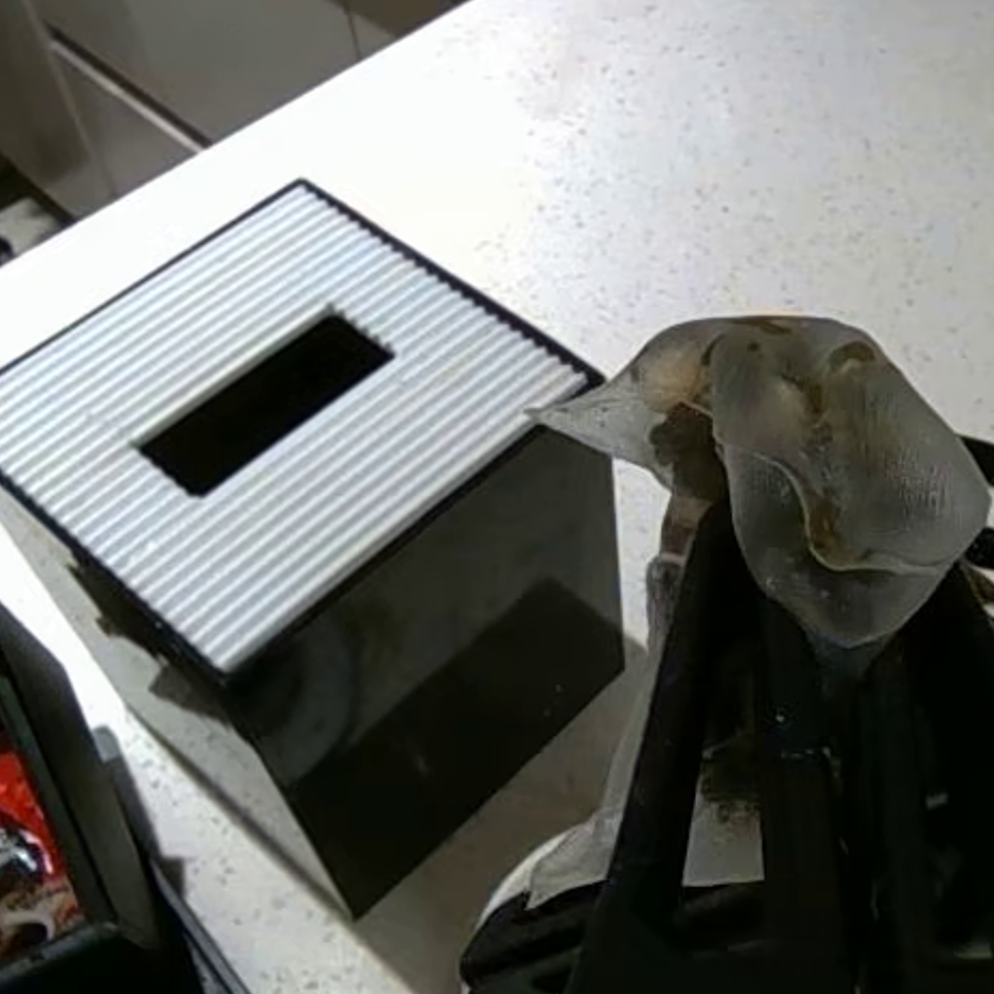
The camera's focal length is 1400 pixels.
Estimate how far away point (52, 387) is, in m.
0.385
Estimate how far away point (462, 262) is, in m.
0.634
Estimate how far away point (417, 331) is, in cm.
39.6
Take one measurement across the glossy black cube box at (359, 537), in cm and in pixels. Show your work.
Real size ≈ 19.3 cm
Edge pixels: (132, 288), (546, 741)
Size in pixels = √((546 − 132)² + (741 − 288)²) = 614 px
